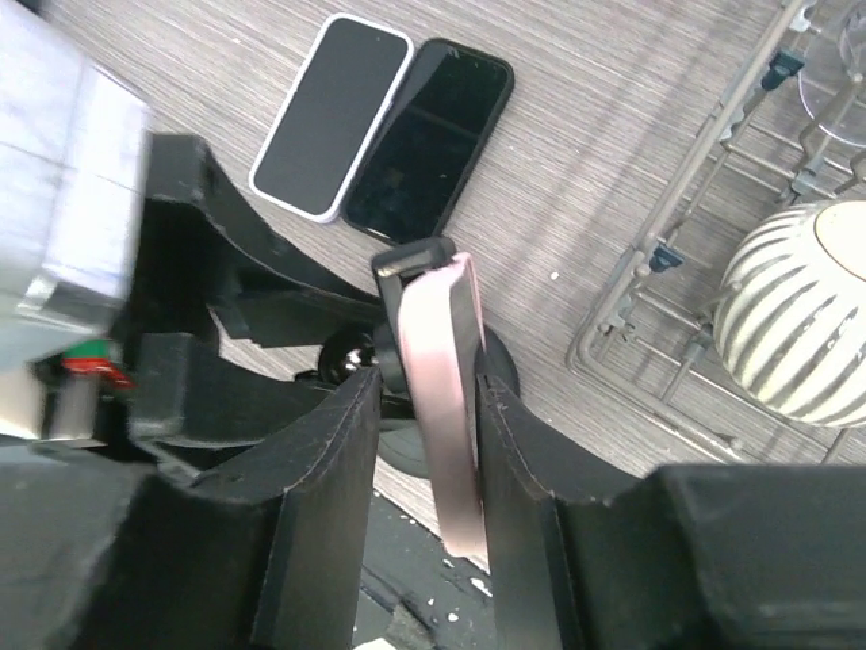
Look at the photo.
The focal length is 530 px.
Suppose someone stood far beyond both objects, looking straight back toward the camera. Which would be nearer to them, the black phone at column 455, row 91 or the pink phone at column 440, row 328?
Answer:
the black phone
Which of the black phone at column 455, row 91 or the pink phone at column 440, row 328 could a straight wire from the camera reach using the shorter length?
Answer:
the pink phone
